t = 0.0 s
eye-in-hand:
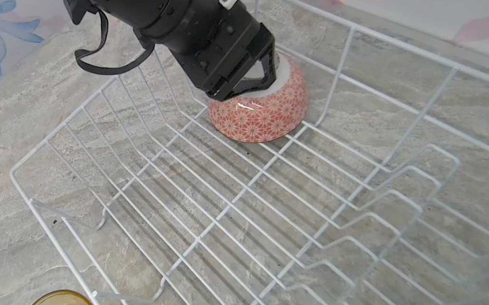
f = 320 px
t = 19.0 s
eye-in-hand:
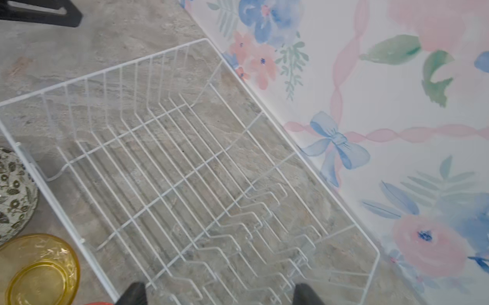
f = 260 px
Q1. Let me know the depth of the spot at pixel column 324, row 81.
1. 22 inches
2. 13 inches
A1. 1

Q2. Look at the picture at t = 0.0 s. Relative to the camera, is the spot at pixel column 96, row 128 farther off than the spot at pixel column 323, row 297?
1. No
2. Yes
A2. 2

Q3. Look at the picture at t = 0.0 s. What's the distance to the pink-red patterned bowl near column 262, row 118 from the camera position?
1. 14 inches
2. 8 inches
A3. 1

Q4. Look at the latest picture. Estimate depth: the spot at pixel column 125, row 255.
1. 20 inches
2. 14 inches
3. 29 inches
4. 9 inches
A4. 2

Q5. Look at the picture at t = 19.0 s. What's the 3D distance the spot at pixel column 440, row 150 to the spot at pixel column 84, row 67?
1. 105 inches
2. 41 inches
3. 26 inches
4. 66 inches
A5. 3

